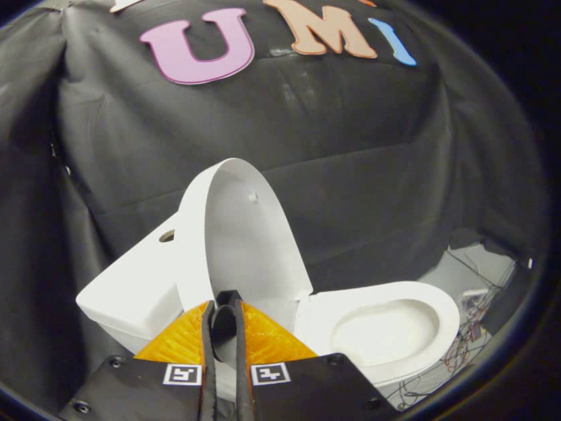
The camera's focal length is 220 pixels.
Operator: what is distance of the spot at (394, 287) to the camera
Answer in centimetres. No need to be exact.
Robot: ~48 cm.
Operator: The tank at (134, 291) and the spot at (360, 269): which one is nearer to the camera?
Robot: The tank at (134, 291).
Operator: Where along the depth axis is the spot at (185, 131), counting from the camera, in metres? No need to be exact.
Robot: ~0.51 m.
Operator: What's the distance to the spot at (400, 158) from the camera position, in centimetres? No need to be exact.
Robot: ~71 cm.
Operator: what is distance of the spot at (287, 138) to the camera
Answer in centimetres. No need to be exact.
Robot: ~59 cm.
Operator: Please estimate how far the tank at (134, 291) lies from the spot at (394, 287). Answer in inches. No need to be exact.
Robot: ~22 in.
